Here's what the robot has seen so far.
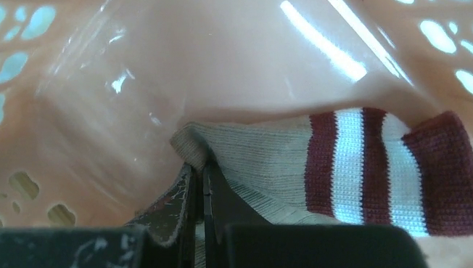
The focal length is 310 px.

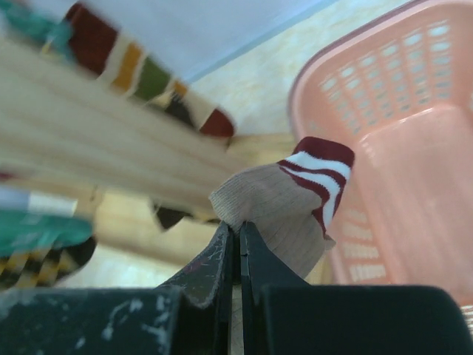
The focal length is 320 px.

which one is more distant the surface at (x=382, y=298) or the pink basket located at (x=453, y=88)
the pink basket located at (x=453, y=88)
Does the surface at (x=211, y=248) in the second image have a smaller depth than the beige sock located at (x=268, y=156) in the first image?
yes
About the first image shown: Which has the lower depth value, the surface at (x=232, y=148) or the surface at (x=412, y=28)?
the surface at (x=412, y=28)
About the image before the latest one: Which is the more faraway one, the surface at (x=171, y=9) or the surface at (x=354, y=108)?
the surface at (x=354, y=108)
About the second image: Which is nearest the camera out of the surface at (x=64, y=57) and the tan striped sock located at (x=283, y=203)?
the tan striped sock located at (x=283, y=203)
